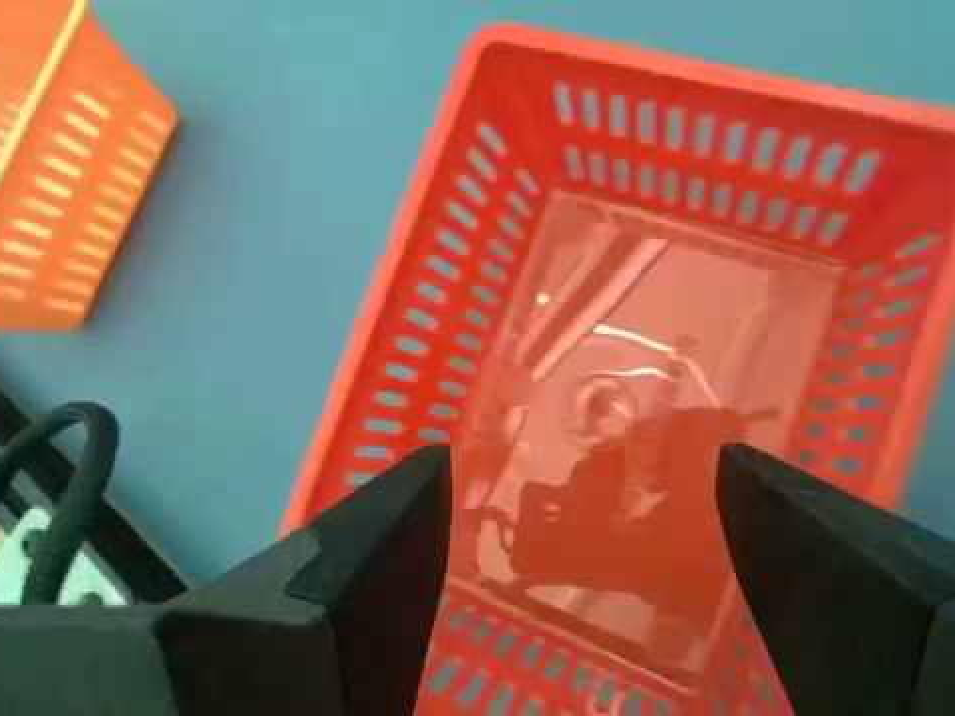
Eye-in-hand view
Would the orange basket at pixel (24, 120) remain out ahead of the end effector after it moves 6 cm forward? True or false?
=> True.
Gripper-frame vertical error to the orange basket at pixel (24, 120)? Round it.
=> It's 6 cm up in the gripper's frame.
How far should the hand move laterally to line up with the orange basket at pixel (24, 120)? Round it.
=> It's 15 cm left.
